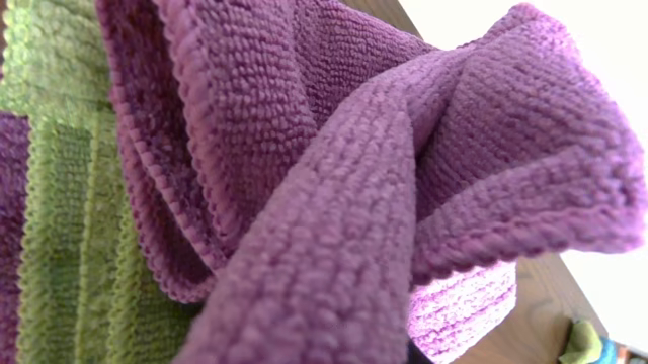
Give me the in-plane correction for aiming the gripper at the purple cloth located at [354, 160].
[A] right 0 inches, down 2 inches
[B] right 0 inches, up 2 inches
B
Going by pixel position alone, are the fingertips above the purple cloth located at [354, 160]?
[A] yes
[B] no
B
